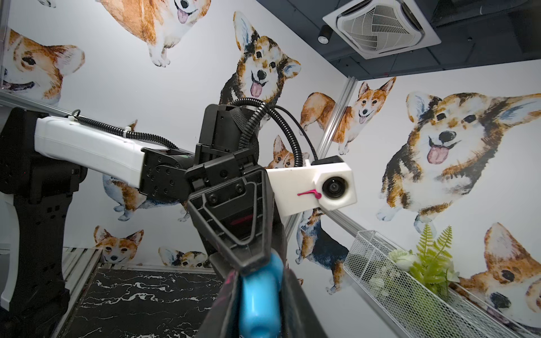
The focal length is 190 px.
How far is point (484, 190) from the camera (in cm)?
44.7
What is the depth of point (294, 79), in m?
0.755
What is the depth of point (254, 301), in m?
0.075
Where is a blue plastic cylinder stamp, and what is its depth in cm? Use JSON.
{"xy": [260, 320], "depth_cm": 7.1}
